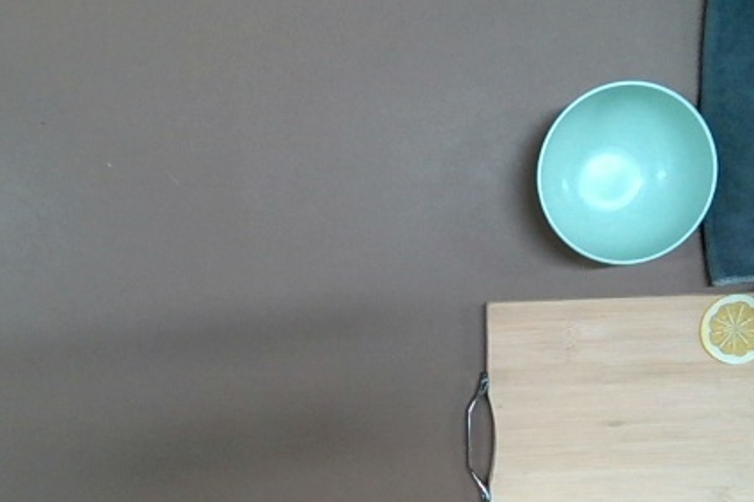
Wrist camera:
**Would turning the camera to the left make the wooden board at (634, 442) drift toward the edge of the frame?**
yes

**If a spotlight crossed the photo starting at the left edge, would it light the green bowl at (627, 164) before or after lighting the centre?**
after

